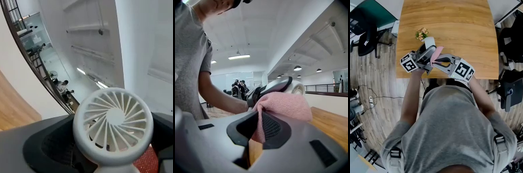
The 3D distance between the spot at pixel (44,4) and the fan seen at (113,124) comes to 6.36 metres.
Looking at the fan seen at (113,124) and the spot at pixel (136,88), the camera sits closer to the fan seen at (113,124).
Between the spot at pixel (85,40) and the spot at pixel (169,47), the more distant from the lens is the spot at pixel (85,40).
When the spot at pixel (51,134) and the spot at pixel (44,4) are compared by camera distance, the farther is the spot at pixel (44,4).
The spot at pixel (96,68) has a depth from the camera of 5.40 metres.
